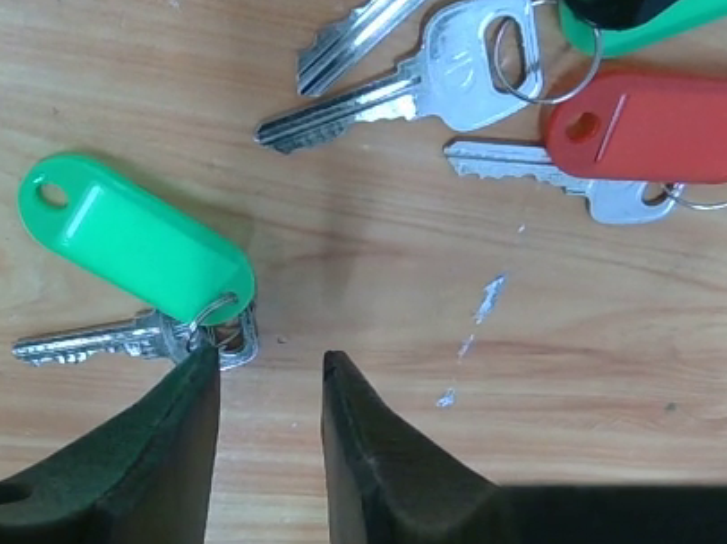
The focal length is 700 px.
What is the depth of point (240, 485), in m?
0.188
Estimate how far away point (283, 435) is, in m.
0.178
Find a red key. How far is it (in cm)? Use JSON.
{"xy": [652, 127], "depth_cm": 13.1}
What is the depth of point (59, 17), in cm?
11.3
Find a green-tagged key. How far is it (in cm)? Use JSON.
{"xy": [79, 208], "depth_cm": 13.1}
